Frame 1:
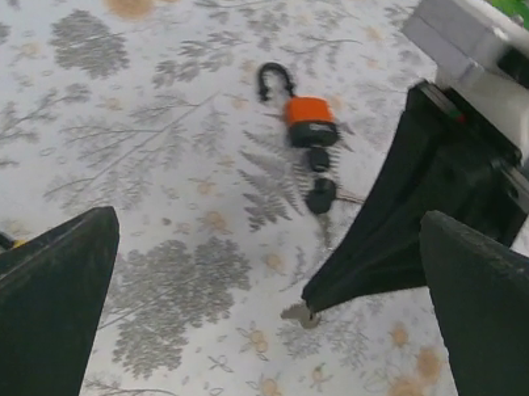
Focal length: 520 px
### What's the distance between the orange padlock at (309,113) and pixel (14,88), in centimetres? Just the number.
23.6

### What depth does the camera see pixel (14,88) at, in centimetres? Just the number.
36.5

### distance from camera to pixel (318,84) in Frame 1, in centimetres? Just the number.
49.9

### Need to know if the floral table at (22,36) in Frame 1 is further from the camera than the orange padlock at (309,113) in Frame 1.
No.

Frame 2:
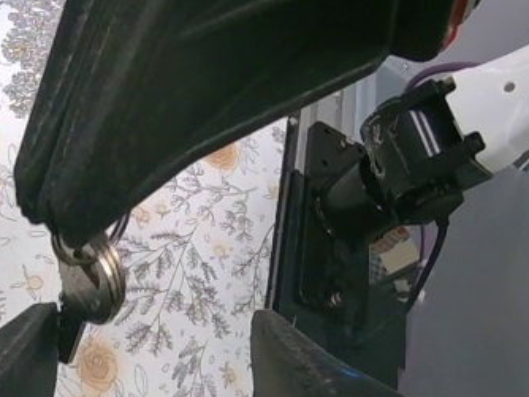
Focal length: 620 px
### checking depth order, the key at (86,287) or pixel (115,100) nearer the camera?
pixel (115,100)

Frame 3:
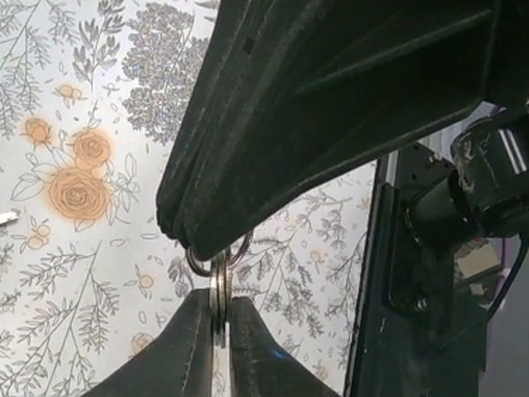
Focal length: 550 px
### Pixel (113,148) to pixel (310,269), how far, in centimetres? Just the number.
18.1

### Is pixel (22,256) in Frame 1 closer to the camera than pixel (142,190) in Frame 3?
Yes.

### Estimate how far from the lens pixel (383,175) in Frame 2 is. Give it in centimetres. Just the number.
47.3

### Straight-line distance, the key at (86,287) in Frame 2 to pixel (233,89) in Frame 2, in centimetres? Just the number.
4.8

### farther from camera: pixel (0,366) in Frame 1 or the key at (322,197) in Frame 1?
key at (322,197) in Frame 1

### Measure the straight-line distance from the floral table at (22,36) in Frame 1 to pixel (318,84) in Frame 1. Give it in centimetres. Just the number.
26.4

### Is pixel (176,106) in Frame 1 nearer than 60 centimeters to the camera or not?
Yes.

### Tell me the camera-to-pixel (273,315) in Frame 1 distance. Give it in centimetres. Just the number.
40.5

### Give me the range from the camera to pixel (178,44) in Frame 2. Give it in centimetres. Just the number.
9.9

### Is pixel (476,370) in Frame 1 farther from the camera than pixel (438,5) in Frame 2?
No.

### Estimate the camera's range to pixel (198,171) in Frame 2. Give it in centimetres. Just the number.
49.9

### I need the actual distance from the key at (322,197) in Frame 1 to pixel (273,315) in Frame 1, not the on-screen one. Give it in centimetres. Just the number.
10.9

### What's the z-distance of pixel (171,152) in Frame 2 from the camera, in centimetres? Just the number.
11.0

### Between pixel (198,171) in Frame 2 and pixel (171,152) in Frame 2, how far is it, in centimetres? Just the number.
39.1

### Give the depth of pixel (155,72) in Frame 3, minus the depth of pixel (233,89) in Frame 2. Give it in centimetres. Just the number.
34.8

